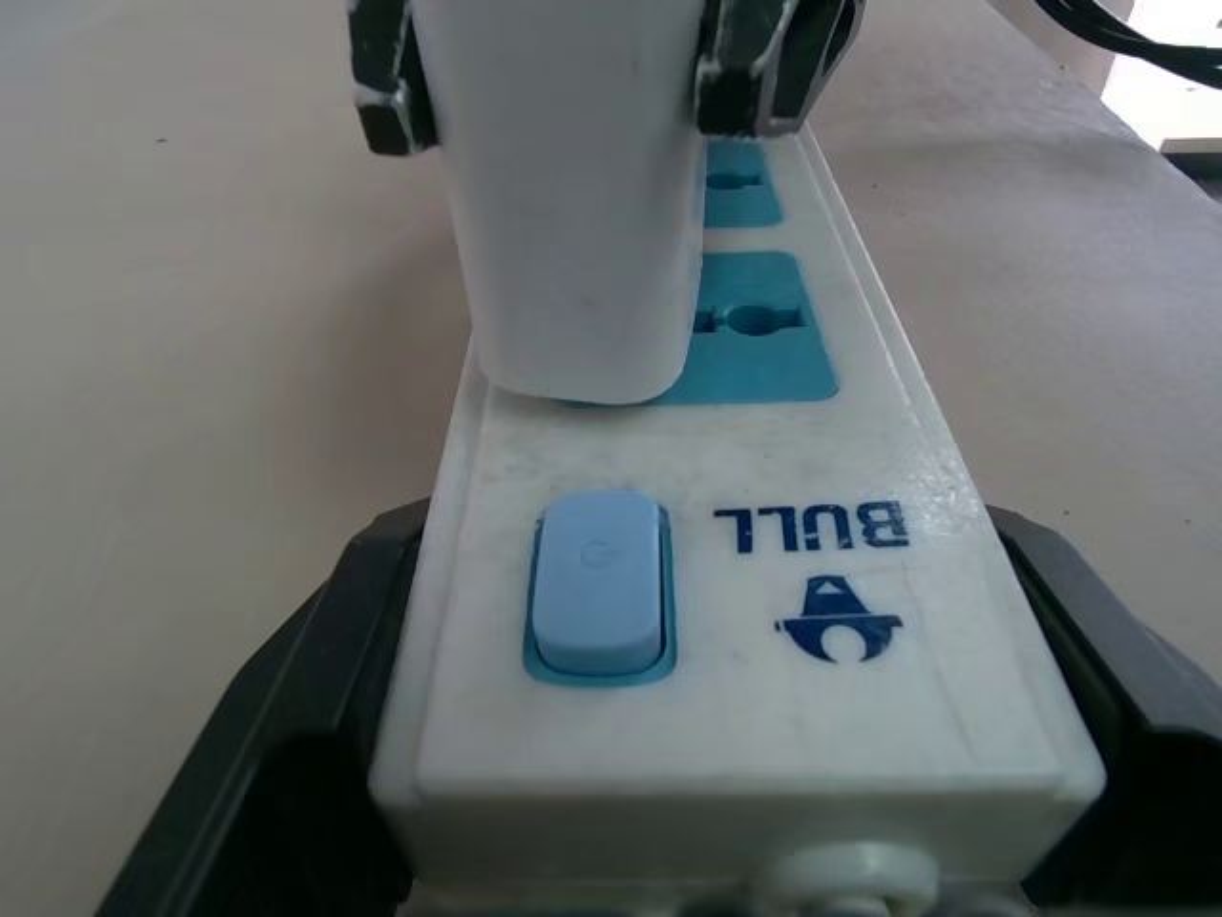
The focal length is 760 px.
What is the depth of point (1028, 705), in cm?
6.1
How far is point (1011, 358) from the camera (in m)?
0.15
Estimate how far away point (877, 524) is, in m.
0.07
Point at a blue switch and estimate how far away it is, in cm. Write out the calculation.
Location: (600, 629)
Edge pixels: (531, 586), (669, 586)
Size in pixels = 669 - 531 = 138 px
True size ~ 1.2 cm
Depth = focal length * true size / size in pixels = 760 * 1.2 / 138 = 6.6 cm
